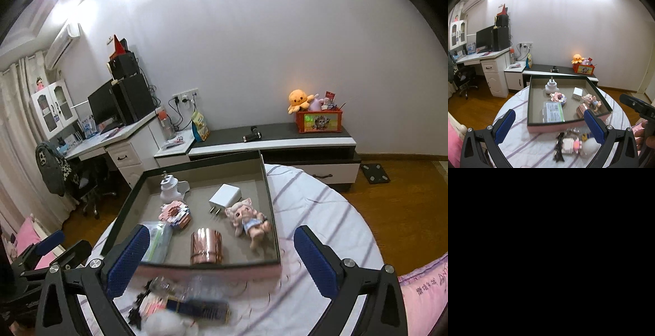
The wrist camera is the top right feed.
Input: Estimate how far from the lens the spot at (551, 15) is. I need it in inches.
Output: 38.0in
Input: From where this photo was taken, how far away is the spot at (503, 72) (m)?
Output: 1.087m
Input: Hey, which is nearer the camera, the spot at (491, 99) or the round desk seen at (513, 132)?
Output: the round desk seen at (513, 132)
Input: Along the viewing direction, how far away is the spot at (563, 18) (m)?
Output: 0.989m
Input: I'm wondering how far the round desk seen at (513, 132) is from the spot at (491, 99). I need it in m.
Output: 1.320m
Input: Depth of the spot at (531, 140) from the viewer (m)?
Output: 0.183m
